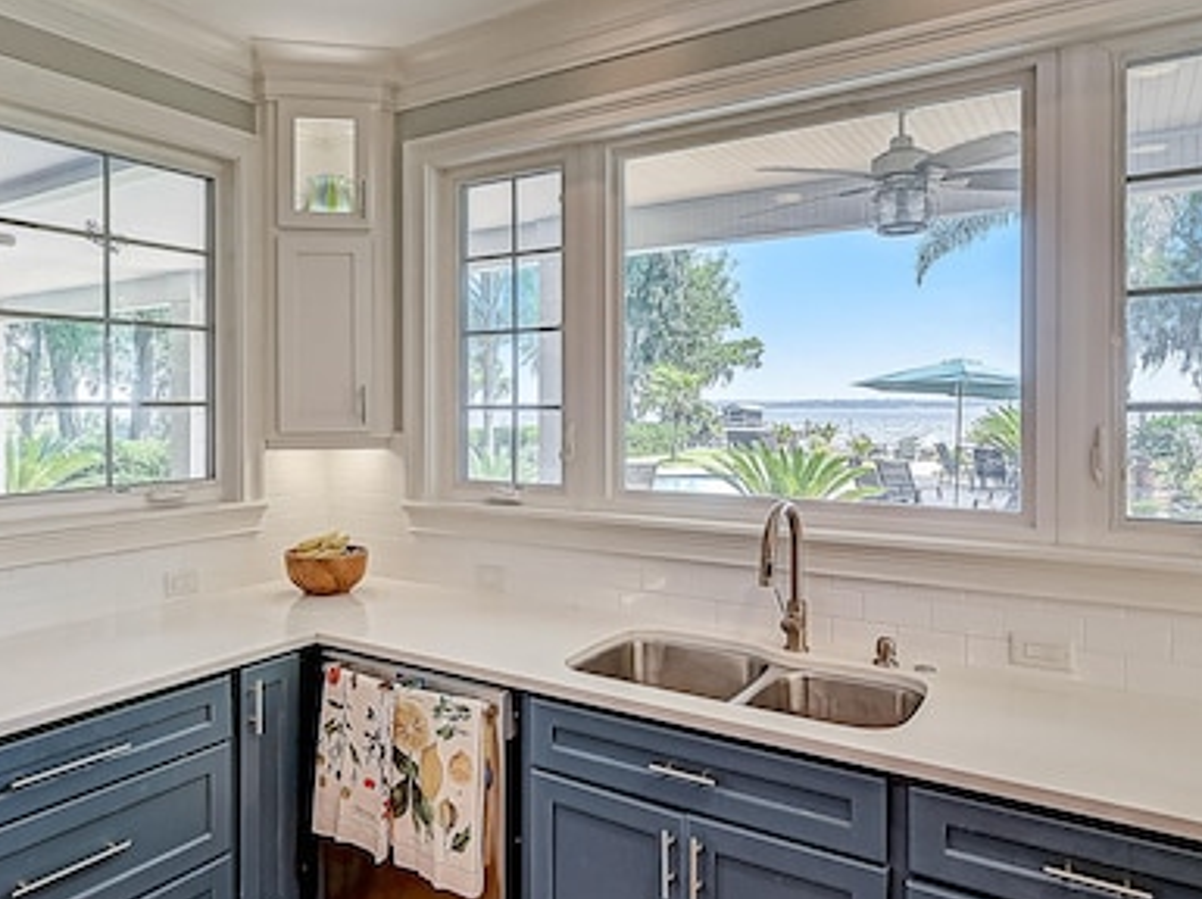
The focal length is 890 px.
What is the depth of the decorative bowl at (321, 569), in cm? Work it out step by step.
Edges: (285, 570), (368, 567)
Physical span ≈ 26.6 cm
Apparent span = √((368 - 285)² + (570 - 567)²) = 83 px
Depth = focal length × physical span / apparent span = 890 × 26.6 / 83 = 285.2 cm
